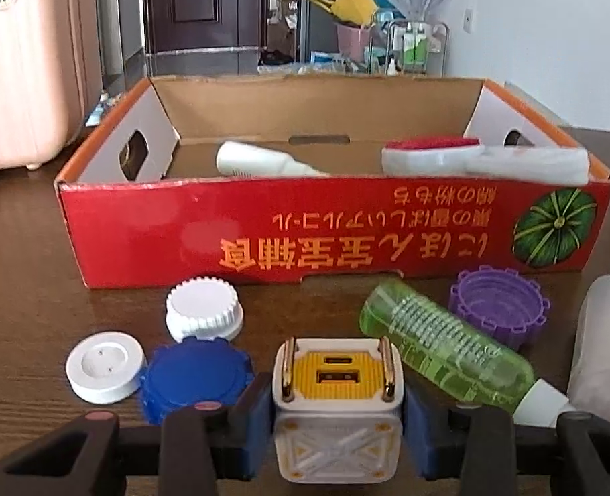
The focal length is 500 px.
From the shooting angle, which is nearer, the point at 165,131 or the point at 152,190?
the point at 152,190

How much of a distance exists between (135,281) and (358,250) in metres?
0.130

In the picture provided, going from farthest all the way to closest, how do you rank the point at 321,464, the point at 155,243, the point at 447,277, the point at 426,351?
the point at 447,277, the point at 155,243, the point at 426,351, the point at 321,464

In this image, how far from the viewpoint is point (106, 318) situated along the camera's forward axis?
0.866 feet

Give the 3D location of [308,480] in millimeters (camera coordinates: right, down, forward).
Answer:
(0, 71, 142)

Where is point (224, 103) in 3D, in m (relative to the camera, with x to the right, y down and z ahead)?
(-0.076, -0.134, 0.449)

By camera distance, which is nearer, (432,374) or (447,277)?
(432,374)

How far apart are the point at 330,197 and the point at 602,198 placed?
0.169 m

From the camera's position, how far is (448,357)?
0.205 metres

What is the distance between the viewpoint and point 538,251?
0.288m

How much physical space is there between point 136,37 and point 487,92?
434.3 cm

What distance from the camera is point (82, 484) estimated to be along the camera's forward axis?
0.068 m

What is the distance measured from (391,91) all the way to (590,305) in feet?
0.968

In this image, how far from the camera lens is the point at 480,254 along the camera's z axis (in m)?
0.285

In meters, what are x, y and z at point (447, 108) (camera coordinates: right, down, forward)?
(0.137, -0.137, 0.464)

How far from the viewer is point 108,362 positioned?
22.4cm

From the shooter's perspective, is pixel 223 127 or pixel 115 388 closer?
pixel 115 388

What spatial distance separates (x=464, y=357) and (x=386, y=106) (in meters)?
0.316

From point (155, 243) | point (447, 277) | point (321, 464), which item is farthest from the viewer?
point (447, 277)

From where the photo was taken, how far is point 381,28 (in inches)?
77.31

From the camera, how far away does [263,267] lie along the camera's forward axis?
0.920 ft

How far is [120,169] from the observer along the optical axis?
321 millimetres
